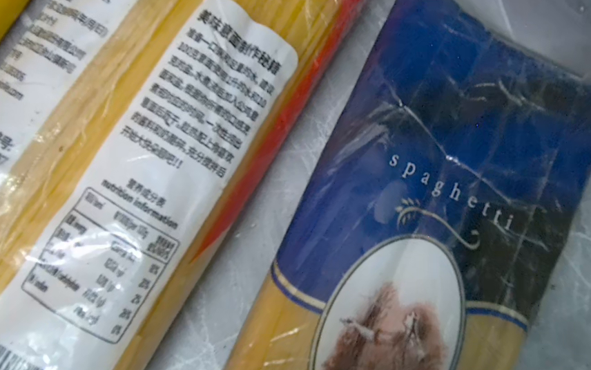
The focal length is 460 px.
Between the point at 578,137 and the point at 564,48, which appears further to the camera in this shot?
the point at 564,48

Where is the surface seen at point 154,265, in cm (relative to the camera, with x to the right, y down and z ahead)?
(-3.7, 2.1, 13.6)

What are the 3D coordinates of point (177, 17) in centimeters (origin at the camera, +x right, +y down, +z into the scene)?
(-3.3, -4.6, 14.5)

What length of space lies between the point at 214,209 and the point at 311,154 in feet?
0.132

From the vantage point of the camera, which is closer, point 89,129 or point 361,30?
point 89,129

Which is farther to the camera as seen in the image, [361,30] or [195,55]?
[361,30]

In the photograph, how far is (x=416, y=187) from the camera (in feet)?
0.421

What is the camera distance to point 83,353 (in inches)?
5.21

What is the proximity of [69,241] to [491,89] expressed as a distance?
0.410 ft

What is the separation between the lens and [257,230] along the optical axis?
162 millimetres

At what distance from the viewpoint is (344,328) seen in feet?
0.399

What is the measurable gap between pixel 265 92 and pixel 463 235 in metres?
0.071

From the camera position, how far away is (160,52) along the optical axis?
0.144 metres

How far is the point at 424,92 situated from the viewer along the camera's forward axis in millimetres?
134

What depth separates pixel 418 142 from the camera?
0.130 m

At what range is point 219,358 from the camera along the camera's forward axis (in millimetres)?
155

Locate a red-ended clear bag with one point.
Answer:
(132, 152)

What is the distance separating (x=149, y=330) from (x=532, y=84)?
0.434 feet
